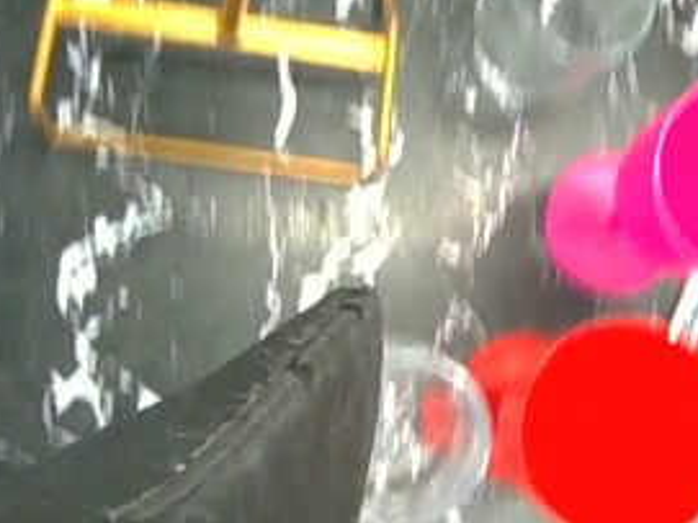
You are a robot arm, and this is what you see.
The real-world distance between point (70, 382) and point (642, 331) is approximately 272 millimetres.
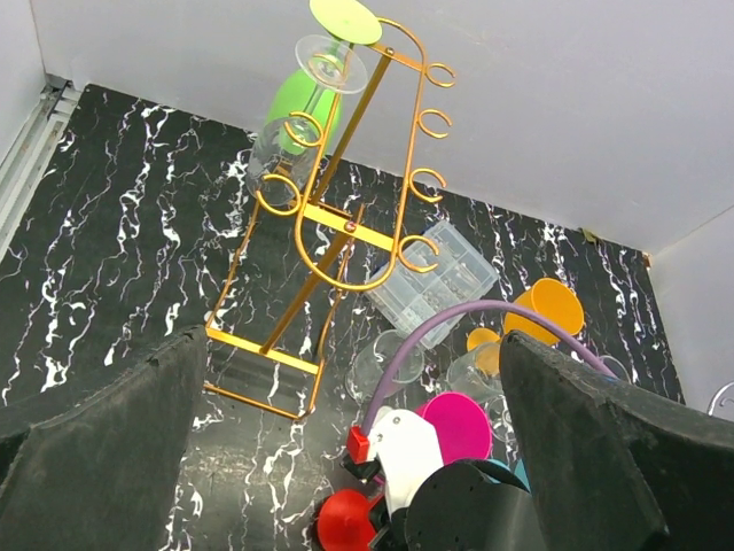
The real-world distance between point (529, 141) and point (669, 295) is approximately 473 millimetres.
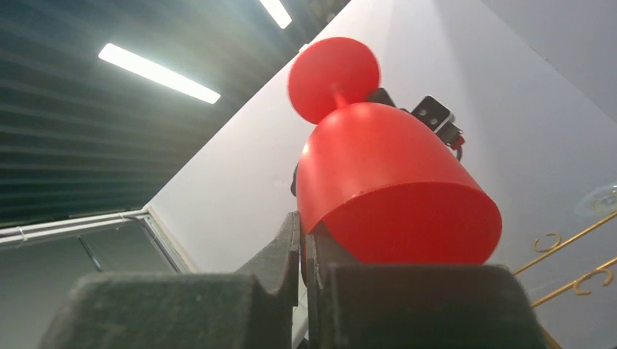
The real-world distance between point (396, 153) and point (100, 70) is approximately 2866 millimetres.
